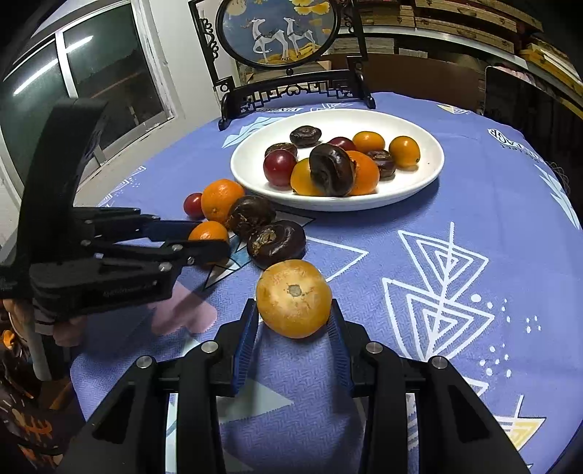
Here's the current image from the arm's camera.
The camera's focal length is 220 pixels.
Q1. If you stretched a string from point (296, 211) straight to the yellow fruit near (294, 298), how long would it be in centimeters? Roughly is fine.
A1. 12

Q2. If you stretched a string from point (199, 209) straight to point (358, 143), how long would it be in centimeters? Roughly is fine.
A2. 19

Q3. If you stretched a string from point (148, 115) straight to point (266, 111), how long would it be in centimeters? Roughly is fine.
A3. 110

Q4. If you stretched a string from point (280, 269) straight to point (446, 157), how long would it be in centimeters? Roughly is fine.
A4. 28

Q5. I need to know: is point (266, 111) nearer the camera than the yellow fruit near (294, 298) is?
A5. no

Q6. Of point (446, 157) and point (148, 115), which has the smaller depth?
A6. point (446, 157)

